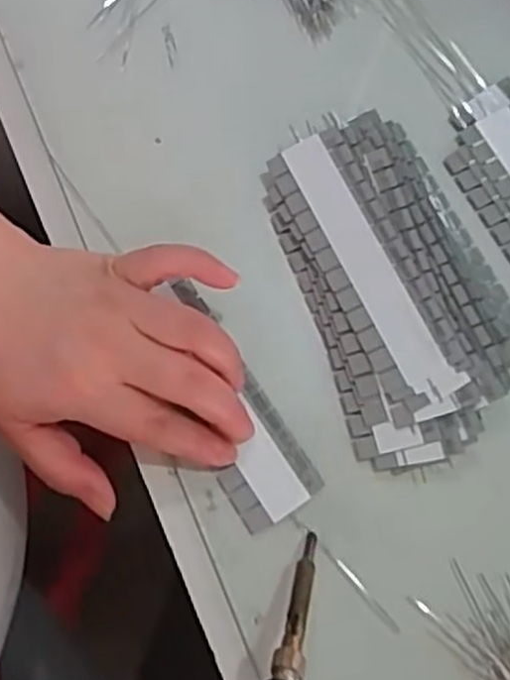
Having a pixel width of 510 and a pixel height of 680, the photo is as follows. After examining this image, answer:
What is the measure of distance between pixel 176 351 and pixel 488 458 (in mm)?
158

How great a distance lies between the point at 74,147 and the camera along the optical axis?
38.6 cm

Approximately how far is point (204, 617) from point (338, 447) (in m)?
0.10

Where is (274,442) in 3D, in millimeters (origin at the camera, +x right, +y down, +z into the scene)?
(8, 45, 372)

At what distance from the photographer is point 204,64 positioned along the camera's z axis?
0.39 metres

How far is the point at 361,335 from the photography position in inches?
14.57

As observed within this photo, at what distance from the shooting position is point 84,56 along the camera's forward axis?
38.8 cm

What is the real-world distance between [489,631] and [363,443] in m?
0.09

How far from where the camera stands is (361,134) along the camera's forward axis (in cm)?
37.5

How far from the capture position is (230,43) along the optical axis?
0.39 metres

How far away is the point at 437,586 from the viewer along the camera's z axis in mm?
373

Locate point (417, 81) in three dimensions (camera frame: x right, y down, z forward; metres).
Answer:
(0.087, -0.140, 0.401)

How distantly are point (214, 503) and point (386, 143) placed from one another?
19.1cm

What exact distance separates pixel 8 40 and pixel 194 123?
0.372 ft

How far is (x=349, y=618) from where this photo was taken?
0.37 metres

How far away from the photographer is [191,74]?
391 mm

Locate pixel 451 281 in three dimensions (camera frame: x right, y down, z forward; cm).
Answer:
(9.2, -3.0, 37.1)

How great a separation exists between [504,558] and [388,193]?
173mm
